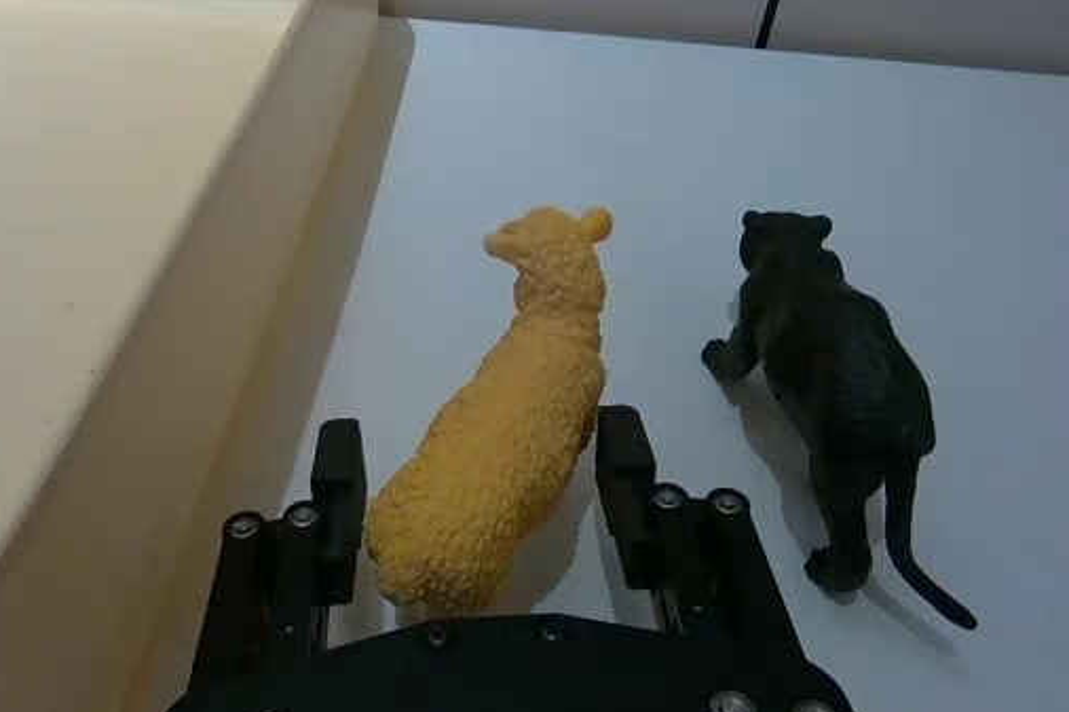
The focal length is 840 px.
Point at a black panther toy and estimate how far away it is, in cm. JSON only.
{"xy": [833, 364], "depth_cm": 16.6}
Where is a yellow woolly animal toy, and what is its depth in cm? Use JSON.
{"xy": [505, 408], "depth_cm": 16.2}
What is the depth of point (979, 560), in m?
0.194
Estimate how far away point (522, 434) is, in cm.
16.0
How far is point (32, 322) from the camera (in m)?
0.240
